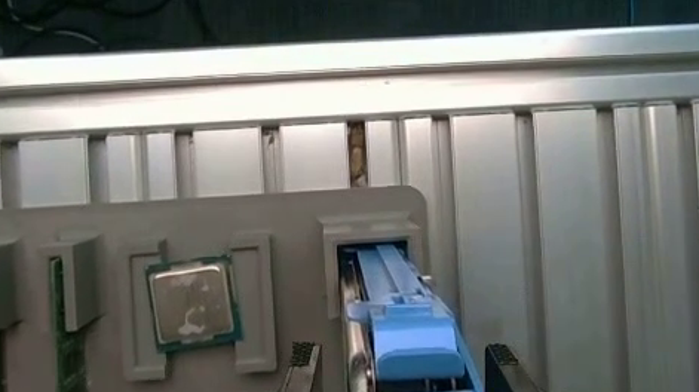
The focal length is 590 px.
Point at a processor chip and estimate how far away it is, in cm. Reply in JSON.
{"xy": [193, 305], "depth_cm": 24.9}
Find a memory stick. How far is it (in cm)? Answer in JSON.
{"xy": [71, 377], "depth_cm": 24.3}
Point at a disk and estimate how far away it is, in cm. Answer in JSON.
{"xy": [411, 377], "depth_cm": 11.8}
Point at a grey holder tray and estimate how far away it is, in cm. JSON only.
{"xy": [39, 229], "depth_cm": 25.8}
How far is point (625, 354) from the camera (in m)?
0.278
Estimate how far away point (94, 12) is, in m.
1.088
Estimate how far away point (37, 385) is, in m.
0.255
